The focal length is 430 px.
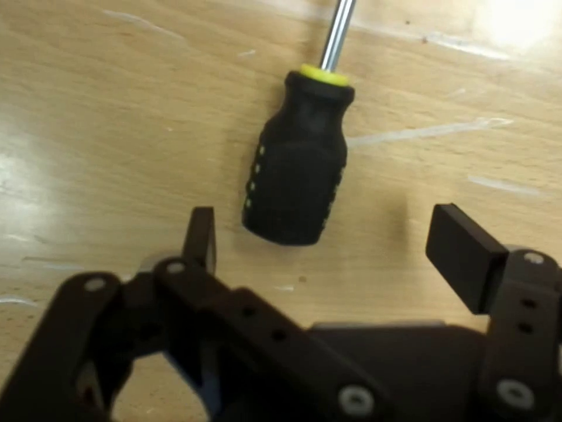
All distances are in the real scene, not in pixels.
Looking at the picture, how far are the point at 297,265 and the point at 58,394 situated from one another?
119 millimetres

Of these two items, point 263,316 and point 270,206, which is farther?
point 270,206

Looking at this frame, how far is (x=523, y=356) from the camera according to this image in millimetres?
75

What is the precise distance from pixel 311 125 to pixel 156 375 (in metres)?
0.14

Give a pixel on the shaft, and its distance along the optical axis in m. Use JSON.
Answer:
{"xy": [336, 35], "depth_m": 0.133}

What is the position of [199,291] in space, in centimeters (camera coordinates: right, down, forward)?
(-1.9, 1.8, 9.8)

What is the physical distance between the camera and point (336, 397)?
0.218 ft

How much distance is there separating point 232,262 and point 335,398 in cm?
11.6

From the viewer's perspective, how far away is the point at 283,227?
15.0 cm

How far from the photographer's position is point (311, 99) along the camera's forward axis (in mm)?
133

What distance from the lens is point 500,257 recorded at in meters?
0.12

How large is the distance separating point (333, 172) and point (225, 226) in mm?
52

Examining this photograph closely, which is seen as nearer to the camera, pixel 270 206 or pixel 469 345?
pixel 469 345

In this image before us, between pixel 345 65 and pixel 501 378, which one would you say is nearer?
pixel 501 378

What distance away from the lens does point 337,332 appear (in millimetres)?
89

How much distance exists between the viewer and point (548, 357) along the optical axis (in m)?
0.07

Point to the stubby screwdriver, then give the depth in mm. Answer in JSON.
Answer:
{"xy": [300, 161], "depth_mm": 139}

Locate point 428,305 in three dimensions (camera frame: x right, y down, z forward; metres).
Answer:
(0.064, 0.041, 0.189)

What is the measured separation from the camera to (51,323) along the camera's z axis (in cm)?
8.7
